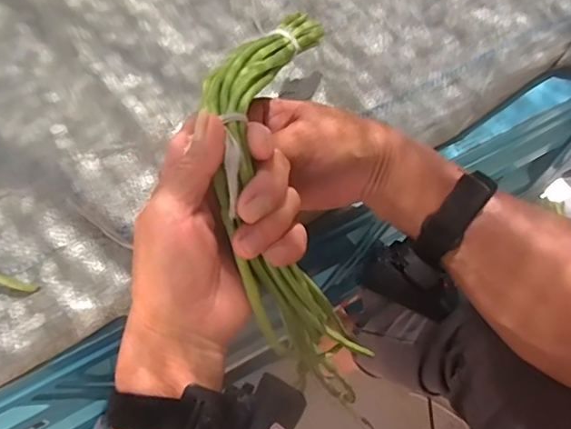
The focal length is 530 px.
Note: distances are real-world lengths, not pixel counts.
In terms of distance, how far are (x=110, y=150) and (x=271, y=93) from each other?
154 mm

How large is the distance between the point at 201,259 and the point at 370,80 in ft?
0.95

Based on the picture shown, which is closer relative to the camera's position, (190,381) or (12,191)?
(190,381)

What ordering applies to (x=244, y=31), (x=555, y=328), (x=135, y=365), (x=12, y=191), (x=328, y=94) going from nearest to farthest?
(x=135, y=365), (x=555, y=328), (x=12, y=191), (x=328, y=94), (x=244, y=31)

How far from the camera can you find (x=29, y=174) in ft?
1.42

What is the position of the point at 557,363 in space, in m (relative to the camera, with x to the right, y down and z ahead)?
(0.177, 0.097, 0.345)

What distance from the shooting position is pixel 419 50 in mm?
514

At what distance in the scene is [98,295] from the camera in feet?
1.26

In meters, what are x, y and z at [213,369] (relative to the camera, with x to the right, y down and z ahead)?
(-0.042, 0.090, 0.302)

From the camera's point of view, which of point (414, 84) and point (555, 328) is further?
point (414, 84)

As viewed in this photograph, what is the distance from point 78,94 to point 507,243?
383 mm

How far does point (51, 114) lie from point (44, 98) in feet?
0.07

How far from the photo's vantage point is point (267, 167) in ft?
1.01

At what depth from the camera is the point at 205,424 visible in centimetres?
28.2

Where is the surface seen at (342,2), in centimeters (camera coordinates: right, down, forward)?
(5.9, -22.0, 54.9)

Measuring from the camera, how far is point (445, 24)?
0.53 meters

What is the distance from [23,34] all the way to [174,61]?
15.8cm

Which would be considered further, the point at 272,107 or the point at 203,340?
the point at 272,107

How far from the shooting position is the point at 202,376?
296 millimetres

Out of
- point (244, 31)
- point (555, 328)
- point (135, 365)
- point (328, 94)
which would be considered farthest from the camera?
point (244, 31)

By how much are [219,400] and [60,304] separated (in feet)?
0.53

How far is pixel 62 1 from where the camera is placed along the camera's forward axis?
54.2 cm

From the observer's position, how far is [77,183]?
1.417 ft
